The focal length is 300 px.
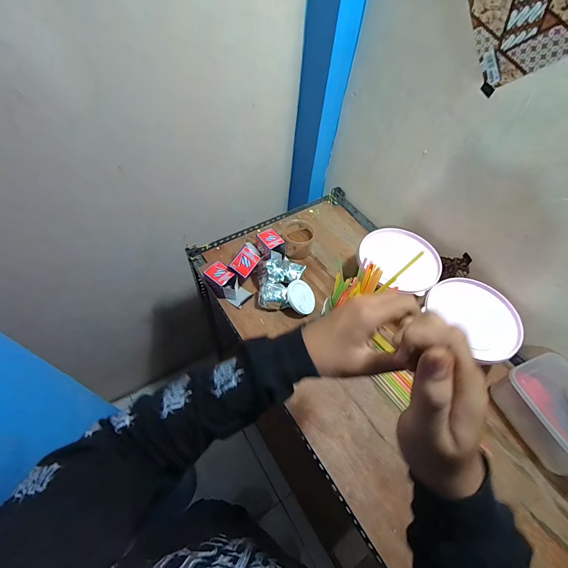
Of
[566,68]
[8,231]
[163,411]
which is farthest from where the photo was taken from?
[8,231]

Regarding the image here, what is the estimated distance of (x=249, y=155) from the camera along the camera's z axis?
876mm

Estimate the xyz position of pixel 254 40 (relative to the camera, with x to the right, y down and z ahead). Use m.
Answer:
(-0.066, -0.560, 0.697)

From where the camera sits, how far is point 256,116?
0.812m

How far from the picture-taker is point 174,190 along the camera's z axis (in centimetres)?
85.9

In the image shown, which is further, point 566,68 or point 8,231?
point 8,231

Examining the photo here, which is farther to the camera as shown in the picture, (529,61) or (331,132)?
(331,132)

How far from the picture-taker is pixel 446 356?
0.192m

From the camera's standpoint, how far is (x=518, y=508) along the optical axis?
532 mm

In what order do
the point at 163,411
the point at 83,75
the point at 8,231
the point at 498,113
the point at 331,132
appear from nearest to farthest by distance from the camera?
the point at 163,411, the point at 498,113, the point at 83,75, the point at 8,231, the point at 331,132

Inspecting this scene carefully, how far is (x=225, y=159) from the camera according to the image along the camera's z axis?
86.3cm

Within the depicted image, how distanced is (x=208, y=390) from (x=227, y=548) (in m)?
0.189

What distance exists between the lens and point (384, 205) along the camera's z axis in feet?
2.771

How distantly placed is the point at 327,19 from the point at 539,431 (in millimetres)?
949

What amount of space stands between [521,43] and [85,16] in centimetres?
74.0

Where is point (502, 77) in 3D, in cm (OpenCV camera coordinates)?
(36.8, -34.8, 51.4)

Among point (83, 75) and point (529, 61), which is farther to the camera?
point (83, 75)

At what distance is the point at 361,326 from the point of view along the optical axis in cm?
31.3

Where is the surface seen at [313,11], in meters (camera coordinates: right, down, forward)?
(0.067, -0.614, 0.687)

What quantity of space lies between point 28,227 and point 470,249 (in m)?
1.052

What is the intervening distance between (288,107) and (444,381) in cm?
86.8

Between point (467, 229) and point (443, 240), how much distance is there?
0.194 ft

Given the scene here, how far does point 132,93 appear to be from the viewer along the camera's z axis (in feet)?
2.180
